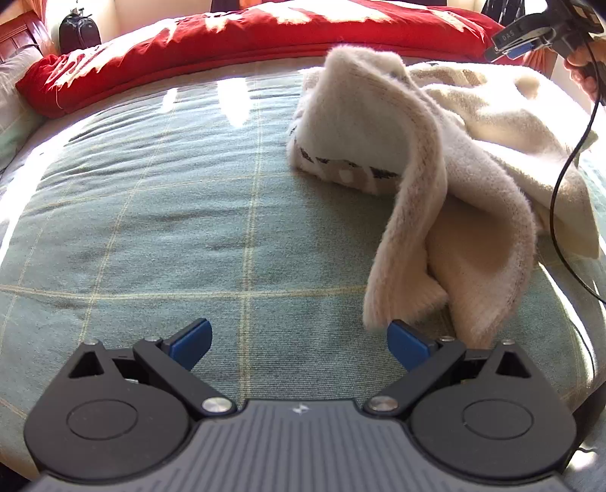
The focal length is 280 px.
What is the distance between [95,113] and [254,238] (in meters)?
0.66

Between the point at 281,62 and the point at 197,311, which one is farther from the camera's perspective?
the point at 281,62

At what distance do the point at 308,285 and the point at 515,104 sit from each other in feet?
1.17

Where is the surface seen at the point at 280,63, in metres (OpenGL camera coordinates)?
(-0.046, 0.461, -0.563)

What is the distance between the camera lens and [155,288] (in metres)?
0.22

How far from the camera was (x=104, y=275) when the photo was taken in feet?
0.76

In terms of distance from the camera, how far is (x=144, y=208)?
279mm

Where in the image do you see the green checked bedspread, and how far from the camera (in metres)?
(170,226), 0.266 metres

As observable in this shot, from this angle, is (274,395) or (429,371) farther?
(274,395)

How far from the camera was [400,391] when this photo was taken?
0.07 metres

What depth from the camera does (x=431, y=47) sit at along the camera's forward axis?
23.35 inches

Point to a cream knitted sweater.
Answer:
[454,159]

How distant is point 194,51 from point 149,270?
646mm

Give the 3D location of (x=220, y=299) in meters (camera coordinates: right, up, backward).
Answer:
(-0.062, -0.036, -0.214)

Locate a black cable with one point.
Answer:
(557, 185)

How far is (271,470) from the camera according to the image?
0.04m

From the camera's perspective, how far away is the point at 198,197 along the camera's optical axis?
0.939 feet

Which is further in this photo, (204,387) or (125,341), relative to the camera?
(125,341)

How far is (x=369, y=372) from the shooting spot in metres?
0.18

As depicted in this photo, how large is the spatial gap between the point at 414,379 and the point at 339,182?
9.39 inches
